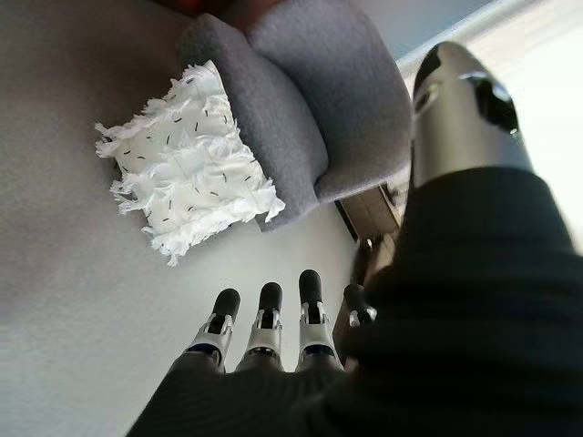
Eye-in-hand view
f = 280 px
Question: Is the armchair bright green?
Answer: No, the armchair is grey.

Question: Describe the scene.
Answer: A white fringed pillow rests against the front of a grey upholstered chair, above a plain light floor. Black and silver robotic fingers reach in from the bottom and right. Bright light comes in at the upper right, and something brown and wooden-looking is beside the chair.

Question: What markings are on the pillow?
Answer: It has small, dark dashes scattered between rows of shaggy fringe.

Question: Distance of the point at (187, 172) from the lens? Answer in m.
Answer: 0.702 m.

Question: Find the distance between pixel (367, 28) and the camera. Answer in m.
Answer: 1.109 m.

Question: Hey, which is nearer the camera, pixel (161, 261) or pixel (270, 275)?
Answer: Pixel (161, 261).

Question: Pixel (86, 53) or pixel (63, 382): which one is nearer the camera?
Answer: Pixel (63, 382).

